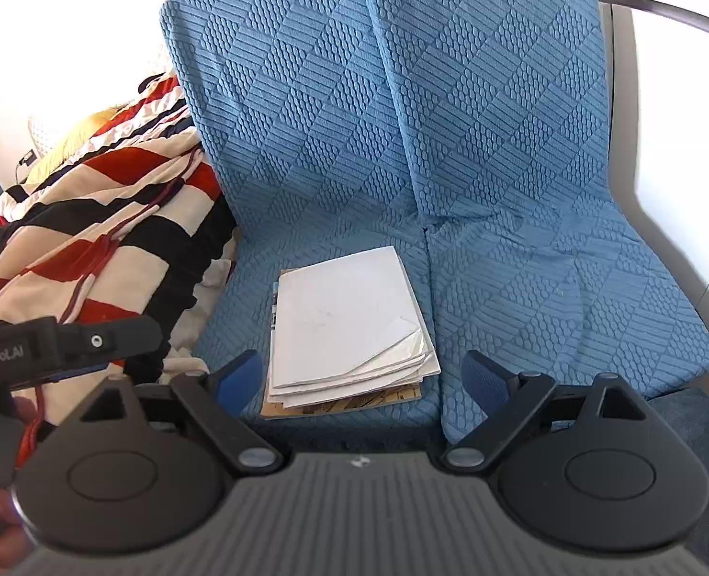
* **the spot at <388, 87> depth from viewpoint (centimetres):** 45.4
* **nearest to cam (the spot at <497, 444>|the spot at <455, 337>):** spot at <497, 444>
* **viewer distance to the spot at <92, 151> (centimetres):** 106.4
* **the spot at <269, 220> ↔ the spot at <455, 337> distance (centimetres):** 41.6
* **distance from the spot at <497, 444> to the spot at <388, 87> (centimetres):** 50.9
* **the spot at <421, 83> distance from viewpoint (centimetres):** 42.0
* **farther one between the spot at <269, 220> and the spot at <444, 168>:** spot at <269, 220>
